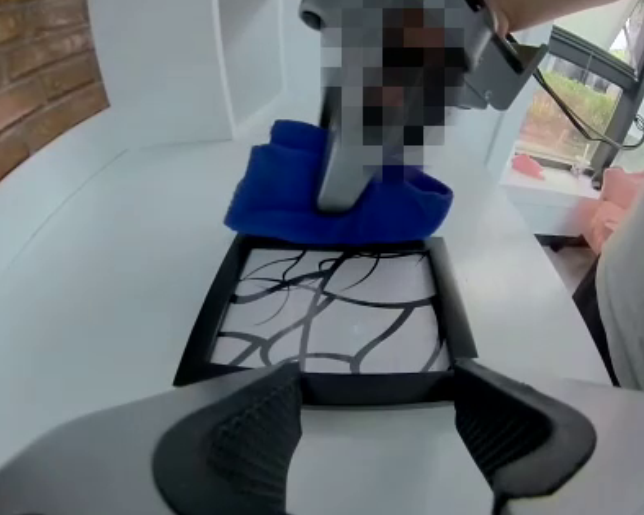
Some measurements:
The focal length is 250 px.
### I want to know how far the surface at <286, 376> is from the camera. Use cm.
8.6

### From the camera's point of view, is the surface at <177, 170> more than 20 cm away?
Yes

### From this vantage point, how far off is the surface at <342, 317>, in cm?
14.3

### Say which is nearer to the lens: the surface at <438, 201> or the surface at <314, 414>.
surface at <314, 414>

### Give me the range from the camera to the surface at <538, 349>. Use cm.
11.5

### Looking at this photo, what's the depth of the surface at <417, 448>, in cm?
9.7

